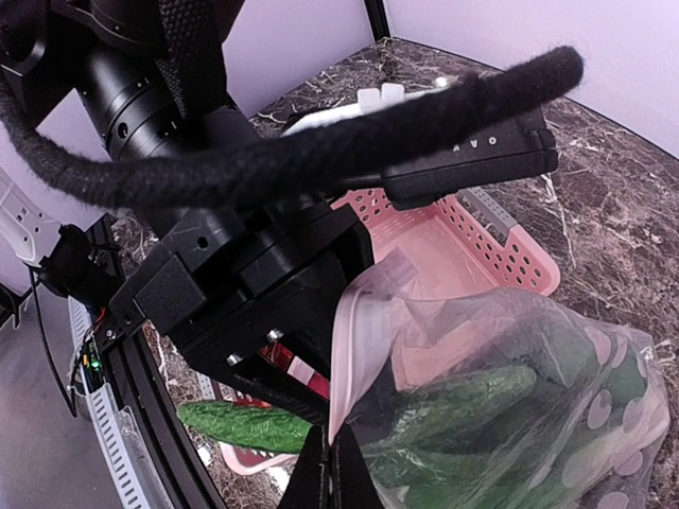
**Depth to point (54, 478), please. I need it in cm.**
I'd say 33.4 centimetres.

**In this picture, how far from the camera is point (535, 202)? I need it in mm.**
It's 377 millimetres away.

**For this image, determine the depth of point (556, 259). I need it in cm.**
33.3 centimetres.

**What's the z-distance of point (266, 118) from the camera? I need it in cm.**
Approximately 62.7 centimetres.

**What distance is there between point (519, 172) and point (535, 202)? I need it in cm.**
Around 35.1 centimetres, point to point.

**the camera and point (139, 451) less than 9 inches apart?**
nope

